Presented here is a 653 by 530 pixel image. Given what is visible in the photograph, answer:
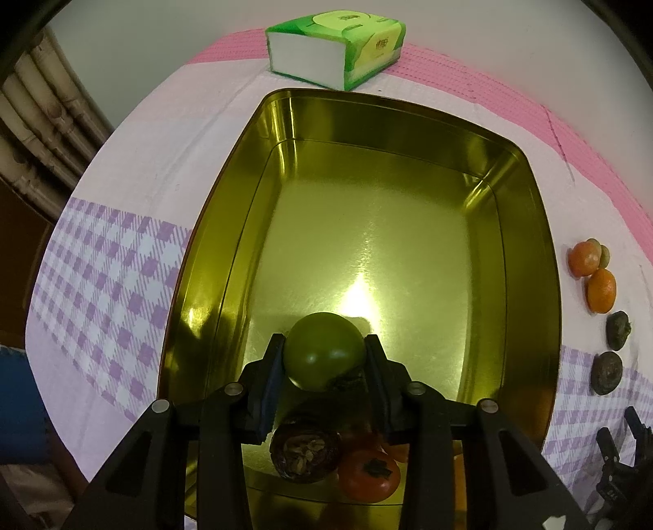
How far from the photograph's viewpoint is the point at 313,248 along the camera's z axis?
144mm

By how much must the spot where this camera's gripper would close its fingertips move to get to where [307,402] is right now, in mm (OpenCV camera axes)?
(-9, 31, -10)

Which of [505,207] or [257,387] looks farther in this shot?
[505,207]

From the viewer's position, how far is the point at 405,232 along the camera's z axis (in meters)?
0.15

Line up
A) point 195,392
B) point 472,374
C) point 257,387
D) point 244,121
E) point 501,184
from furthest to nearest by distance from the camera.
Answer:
point 244,121 > point 501,184 > point 472,374 > point 195,392 > point 257,387

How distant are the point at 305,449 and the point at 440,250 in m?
0.14

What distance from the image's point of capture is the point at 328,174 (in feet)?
0.52

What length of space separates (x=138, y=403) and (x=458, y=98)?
40.4 centimetres

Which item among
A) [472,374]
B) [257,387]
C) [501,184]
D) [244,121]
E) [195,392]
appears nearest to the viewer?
[257,387]

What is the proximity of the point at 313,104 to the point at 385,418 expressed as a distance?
6.62 inches

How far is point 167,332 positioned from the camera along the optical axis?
0.08 metres

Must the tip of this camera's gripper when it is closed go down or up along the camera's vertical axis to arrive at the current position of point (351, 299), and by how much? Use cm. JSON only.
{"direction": "up", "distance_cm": 2.3}

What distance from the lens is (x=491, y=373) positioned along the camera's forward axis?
12.4 cm

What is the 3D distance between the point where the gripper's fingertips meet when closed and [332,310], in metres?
0.02

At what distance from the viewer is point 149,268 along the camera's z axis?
0.14 metres

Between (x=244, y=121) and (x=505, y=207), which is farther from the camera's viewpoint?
(x=244, y=121)

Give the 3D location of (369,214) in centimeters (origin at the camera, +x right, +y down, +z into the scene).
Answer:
(2.7, -3.9, 15.1)

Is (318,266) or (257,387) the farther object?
(318,266)

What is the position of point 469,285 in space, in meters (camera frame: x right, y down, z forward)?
(0.090, 0.005, 0.139)

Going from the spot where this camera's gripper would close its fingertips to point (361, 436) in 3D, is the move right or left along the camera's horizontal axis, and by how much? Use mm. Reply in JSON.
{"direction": "right", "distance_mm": 20}

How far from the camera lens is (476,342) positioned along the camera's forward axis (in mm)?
129

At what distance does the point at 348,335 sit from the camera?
0.10 m

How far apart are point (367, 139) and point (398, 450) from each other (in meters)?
0.19

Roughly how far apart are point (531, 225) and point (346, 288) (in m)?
0.12

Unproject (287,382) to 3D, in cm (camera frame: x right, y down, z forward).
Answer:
(-2.0, 5.5, 12.3)

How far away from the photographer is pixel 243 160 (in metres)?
0.12

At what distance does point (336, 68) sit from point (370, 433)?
10.93 inches
